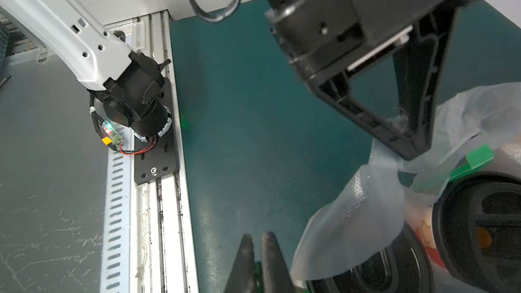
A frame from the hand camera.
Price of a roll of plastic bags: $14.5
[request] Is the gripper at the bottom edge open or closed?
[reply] Slightly open
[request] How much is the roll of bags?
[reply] $14.5
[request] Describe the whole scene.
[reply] A dark robot gripper reaches in from the top toward a translucent plastic bag on the right, with black lid-like items and something green in or near it. On the left, a white and black robotic part with wires stands by a metal rail, next to a dark green surface and a grey floor. The tips of another dark gripper show at the bottom edge.
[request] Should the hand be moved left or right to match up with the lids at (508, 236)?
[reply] The lateral correction needed for the lids at (508, 236) is to the right.
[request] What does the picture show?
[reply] A black robot gripper at a translucent plastic bag with black lid-like items, beside a dark green surface and a metal rail.
